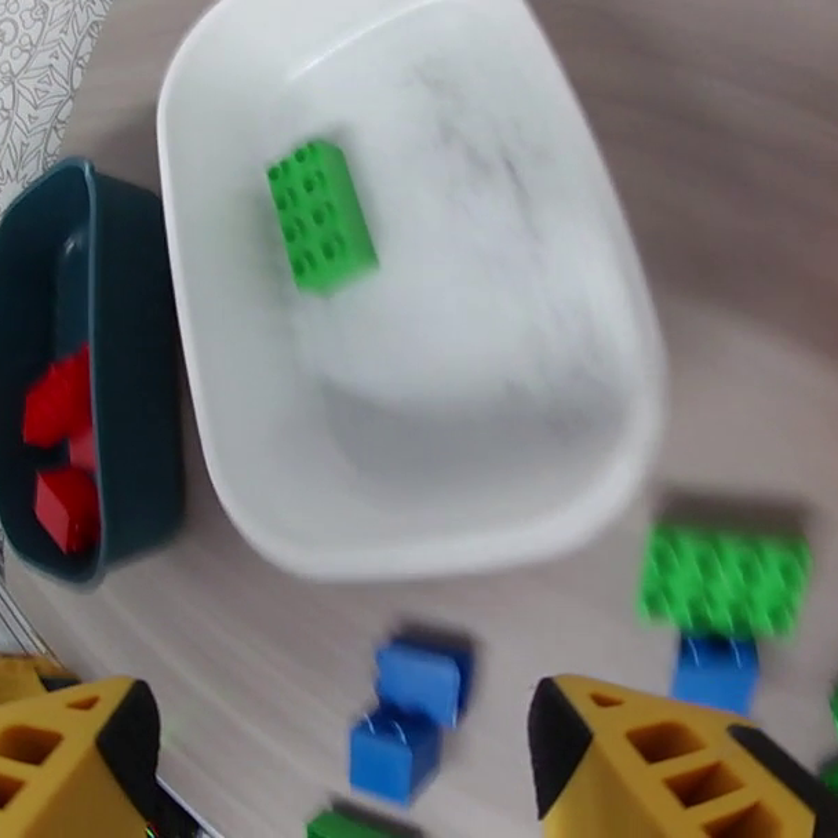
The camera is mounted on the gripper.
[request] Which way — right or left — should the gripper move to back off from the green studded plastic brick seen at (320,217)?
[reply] right
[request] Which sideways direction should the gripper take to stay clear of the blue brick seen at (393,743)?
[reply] left
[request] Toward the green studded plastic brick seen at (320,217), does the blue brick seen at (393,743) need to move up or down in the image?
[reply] up
